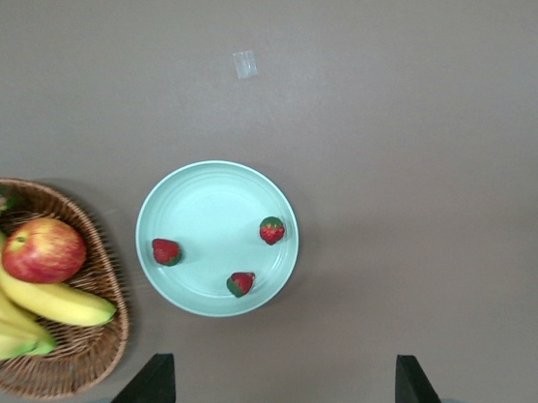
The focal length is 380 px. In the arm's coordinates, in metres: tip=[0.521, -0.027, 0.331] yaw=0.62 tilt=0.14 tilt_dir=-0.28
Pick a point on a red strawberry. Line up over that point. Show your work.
Red strawberry: pixel (271, 227)
Spot straight below the gripper: (280, 224)
Gap right in the image ~ -0.010 m
Gap up in the image ~ -0.004 m
Image right, in the arm's axes = (cos(yaw), sin(yaw)) = (cos(0.62), sin(0.62)) = (0.814, 0.581)
Image up, in the arm's axes = (-sin(yaw), cos(yaw)) = (-0.581, 0.814)
Move = gap right * image right + gap up * image up = -0.010 * (0.814, 0.581) + (-0.004) * (-0.581, 0.814) = (-0.006, -0.009) m
New position = tip + move = (0.521, -0.027) + (-0.006, -0.009) = (0.515, -0.036) m
Distance to move = sqrt((-0.006)**2 + (-0.009)**2) = 0.011 m
Lined up to begin with (within 0.02 m)? 0.011 < 0.02, so yes
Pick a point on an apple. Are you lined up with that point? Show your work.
Apple: pixel (43, 251)
Spot straight below the gripper: (280, 224)
Gap right in the image ~ -0.257 m
Gap up in the image ~ -0.014 m
Image right, in the arm's axes = (cos(yaw), sin(yaw)) = (cos(0.62), sin(0.62)) = (0.814, 0.581)
Image up, in the arm's axes = (-sin(yaw), cos(yaw)) = (-0.581, 0.814)
Move = gap right * image right + gap up * image up = -0.257 * (0.814, 0.581) + (-0.014) * (-0.581, 0.814) = (-0.201, -0.161) m
New position = tip + move = (0.521, -0.027) + (-0.201, -0.161) = (0.320, -0.188) m
Distance to move = sqrt((-0.201)**2 + (-0.161)**2) = 0.258 m
Lined up (within 0.02 m)? 0.258 >= 0.02, so no
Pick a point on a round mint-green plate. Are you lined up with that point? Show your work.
Round mint-green plate: pixel (209, 207)
Spot straight below the gripper: (280, 224)
Gap right in the image ~ -0.089 m
Gap up in the image ~ 0.020 m
Image right, in the arm's axes = (cos(yaw), sin(yaw)) = (cos(0.62), sin(0.62)) = (0.814, 0.581)
Image up, in the arm's axes = (-sin(yaw), cos(yaw)) = (-0.581, 0.814)
Move = gap right * image right + gap up * image up = -0.089 * (0.814, 0.581) + 0.020 * (-0.581, 0.814) = (-0.084, -0.035) m
New position = tip + move = (0.521, -0.027) + (-0.084, -0.035) = (0.437, -0.062) m
Distance to move = sqrt((-0.084)**2 + (-0.035)**2) = 0.091 m
Lined up (within 0.02 m)? 0.091 >= 0.02, so no
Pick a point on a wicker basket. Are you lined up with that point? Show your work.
Wicker basket: pixel (87, 353)
Spot straight below the gripper: (280, 224)
Gap right in the image ~ -0.258 m
Gap up in the image ~ -0.166 m
Image right, in the arm's axes = (cos(yaw), sin(yaw)) = (cos(0.62), sin(0.62)) = (0.814, 0.581)
Image up, in the arm's axes = (-sin(yaw), cos(yaw)) = (-0.581, 0.814)
Move = gap right * image right + gap up * image up = -0.258 * (0.814, 0.581) + (-0.166) * (-0.581, 0.814) = (-0.114, -0.285) m
New position = tip + move = (0.521, -0.027) + (-0.114, -0.285) = (0.407, -0.312) m
Distance to move = sqrt((-0.114)**2 + (-0.285)**2) = 0.307 m
Lined up (within 0.02 m)? 0.307 >= 0.02, so no
